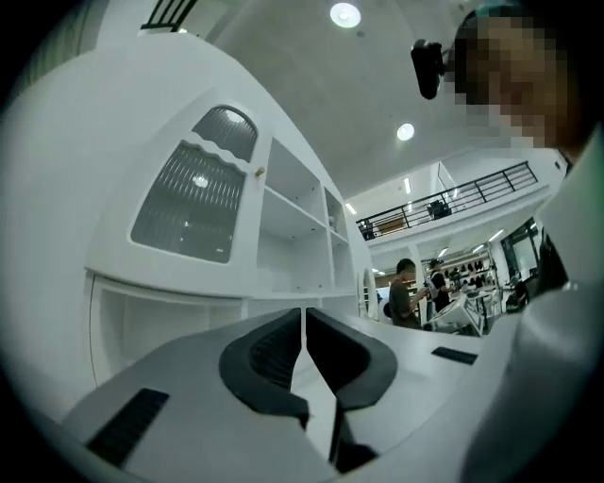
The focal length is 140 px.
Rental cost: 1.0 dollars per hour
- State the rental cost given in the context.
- The rental cost is 1.0 dollars per hour.
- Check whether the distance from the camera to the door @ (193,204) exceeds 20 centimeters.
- yes
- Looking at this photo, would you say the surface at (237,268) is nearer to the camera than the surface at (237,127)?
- yes
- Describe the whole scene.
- A wide-angle view looks past a gripper with black jaws towards a white cabinet with a ribbed glass door and open shelves. On the right, a person with a blurred face is close to the camera, and other people stand in the background beneath an upper level with a dark railing. Round lights shine in the ceiling.
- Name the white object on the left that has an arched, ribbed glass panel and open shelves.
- It is a white cabinet.
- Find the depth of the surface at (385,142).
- 395 centimeters
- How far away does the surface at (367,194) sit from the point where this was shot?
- 594 centimeters
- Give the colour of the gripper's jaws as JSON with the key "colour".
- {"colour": "black"}
